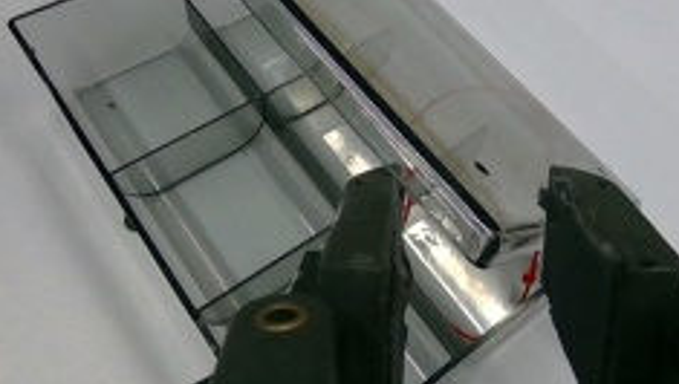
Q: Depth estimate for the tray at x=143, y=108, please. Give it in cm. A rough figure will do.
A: Roughly 27 cm.
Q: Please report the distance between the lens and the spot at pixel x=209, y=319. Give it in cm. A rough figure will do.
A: Close to 20 cm.
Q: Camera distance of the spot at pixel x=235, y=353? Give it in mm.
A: Around 67 mm.
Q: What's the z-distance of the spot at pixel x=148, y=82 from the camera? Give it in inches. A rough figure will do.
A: I'd estimate 11 in.
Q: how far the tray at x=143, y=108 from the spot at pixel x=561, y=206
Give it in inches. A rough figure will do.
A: I get 8 in.
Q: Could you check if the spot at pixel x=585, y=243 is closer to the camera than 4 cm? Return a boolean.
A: false
